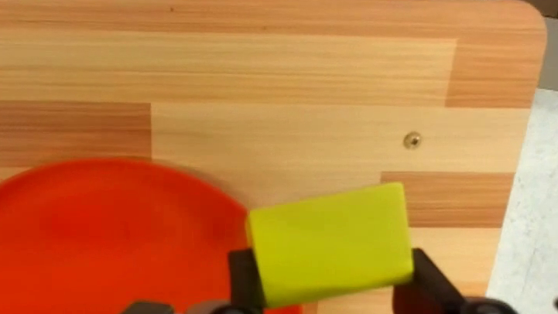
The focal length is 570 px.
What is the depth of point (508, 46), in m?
0.240
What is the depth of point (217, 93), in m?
0.243
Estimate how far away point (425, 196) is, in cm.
26.6
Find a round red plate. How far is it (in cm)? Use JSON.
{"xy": [98, 233], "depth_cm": 26.1}
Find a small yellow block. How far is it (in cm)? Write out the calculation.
Position in the image: (332, 247)
Edge pixels: (257, 260), (408, 230)
Span in pixels = √((408 − 257)² + (260 − 230)²) = 154 px
Real span ≈ 4.0 cm
Depth = focal length × real span / span in pixels = 570 × 4.0 / 154 = 14.8 cm
